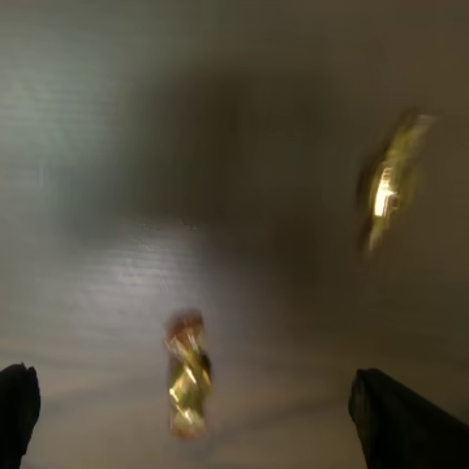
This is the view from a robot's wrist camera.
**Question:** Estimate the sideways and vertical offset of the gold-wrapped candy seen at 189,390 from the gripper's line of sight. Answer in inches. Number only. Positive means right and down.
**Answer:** [-0.3, 3.8]

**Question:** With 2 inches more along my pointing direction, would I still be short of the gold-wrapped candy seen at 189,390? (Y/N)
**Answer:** Y

